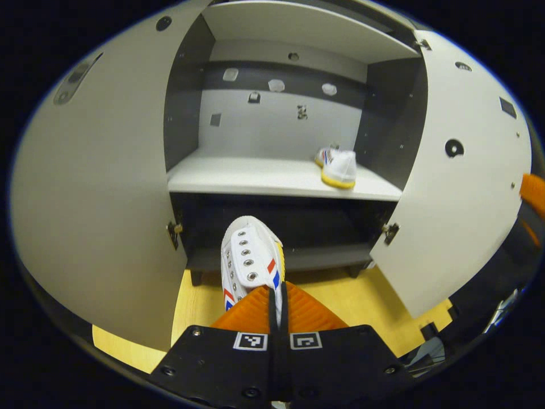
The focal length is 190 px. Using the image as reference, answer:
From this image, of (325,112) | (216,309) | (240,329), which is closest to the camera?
(240,329)

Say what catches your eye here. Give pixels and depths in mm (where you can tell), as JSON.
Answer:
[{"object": "matching shoe", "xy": [337, 166]}, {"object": "wooden floor", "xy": [346, 295], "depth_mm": 399}, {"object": "white shoe", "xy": [250, 255]}]

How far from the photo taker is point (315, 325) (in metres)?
0.080

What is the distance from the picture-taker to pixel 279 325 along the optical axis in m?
0.079

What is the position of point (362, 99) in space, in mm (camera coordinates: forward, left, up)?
(458, -298, 401)

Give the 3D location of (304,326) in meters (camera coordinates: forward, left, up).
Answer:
(0.080, -0.017, -0.078)

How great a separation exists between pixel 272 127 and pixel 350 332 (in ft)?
1.700

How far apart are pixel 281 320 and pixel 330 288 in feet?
1.359

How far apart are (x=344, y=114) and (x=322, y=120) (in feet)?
0.284

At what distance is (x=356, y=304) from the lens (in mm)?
373

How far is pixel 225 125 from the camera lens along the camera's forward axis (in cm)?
44.2

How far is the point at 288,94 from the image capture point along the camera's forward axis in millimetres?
419

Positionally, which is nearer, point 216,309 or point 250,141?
point 216,309

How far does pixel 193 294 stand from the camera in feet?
1.202

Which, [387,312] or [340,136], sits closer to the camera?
[387,312]

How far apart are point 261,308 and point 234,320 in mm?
21

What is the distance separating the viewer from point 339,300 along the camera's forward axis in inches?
15.13

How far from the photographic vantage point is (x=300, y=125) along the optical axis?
481mm
